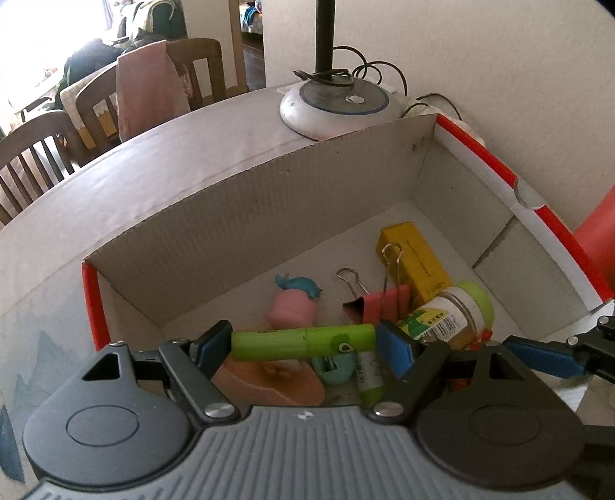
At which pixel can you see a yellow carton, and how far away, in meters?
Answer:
415,262, 0.20 metres
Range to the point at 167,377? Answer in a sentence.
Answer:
I'd say 0.09 metres.
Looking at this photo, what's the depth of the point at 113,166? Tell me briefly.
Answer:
Somewhere near 0.32 metres.
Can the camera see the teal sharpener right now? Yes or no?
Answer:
yes
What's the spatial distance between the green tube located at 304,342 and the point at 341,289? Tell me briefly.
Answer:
Roughly 0.09 metres.
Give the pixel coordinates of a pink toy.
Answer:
294,308
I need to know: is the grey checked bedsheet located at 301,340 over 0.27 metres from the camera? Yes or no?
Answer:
The camera can't see the grey checked bedsheet from here.
